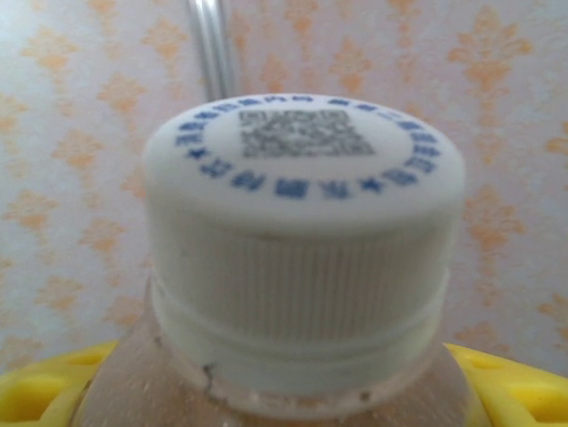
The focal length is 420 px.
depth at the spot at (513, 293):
32.0 centimetres
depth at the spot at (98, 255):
59.0 centimetres
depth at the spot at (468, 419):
6.7 centimetres
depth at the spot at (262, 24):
48.9 centimetres
